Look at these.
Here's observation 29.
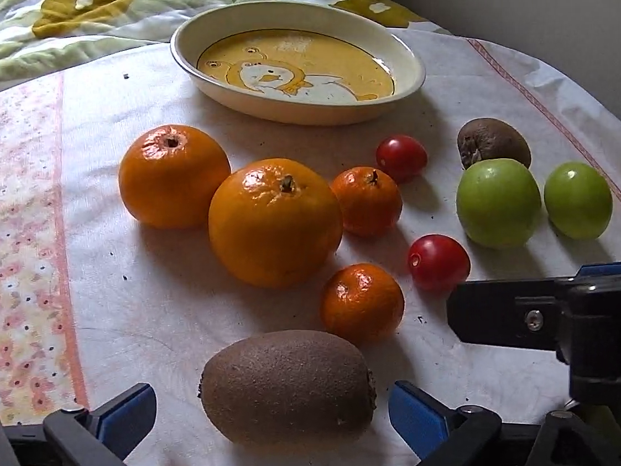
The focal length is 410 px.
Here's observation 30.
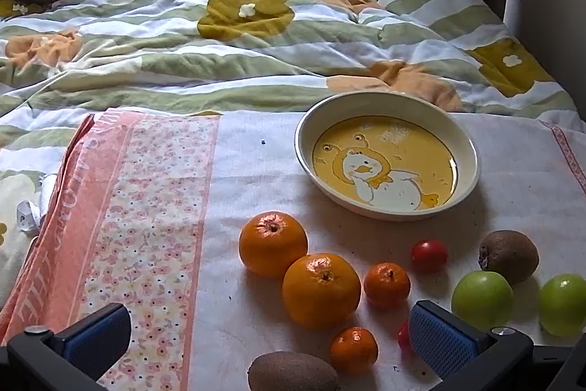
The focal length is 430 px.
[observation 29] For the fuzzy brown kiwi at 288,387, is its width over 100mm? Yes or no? no
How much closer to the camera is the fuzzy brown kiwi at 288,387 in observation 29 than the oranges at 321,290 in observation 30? 174mm
